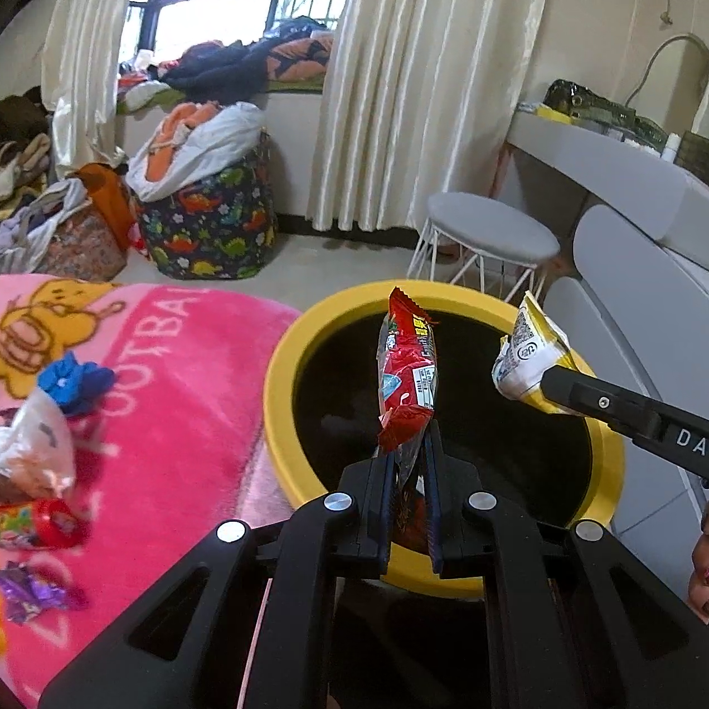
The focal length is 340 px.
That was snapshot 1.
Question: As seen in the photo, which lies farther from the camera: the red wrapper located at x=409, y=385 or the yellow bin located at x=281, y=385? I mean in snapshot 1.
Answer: the yellow bin

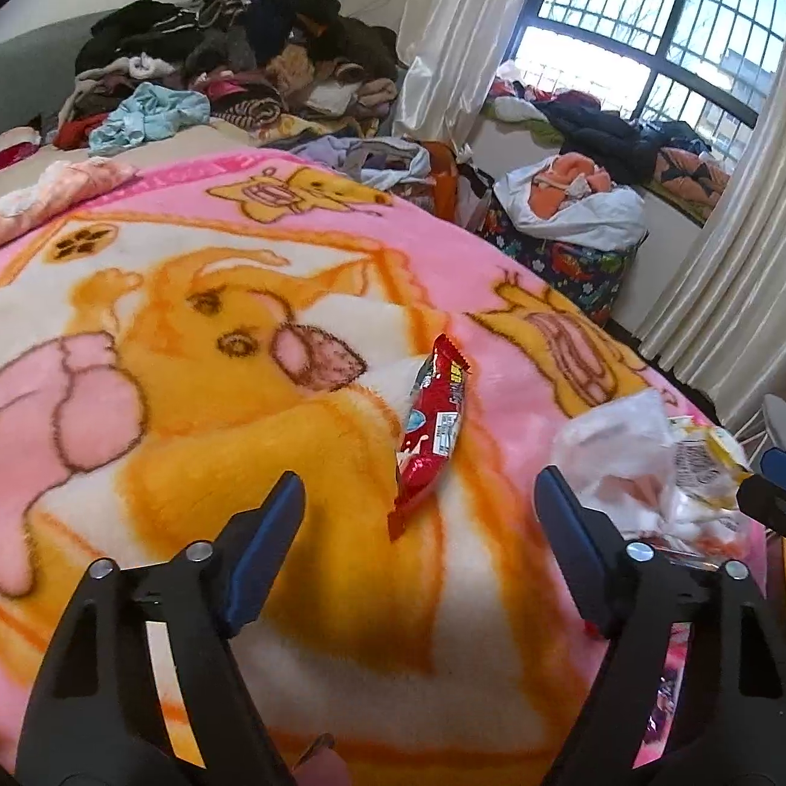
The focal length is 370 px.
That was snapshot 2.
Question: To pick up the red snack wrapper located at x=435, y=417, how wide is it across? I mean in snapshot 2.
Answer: 2.3 cm

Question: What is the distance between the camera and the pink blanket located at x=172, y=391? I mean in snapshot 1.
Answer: Depth: 21.2 cm.

